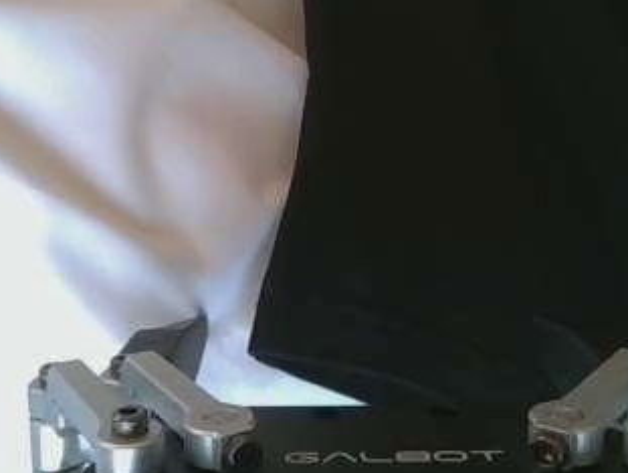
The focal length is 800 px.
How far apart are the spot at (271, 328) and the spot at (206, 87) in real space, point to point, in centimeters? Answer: 7.7 centimetres
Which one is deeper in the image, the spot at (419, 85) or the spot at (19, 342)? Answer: The spot at (419, 85)
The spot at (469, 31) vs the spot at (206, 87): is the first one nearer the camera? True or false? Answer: False
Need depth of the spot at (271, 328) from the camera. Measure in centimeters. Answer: 21.3 centimetres
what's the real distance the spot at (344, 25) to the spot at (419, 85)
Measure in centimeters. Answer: 3.4 centimetres
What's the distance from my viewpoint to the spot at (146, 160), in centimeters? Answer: 22.3 centimetres
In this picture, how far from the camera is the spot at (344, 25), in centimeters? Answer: 27.5 centimetres
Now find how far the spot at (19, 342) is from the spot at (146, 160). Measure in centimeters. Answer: 5.9 centimetres
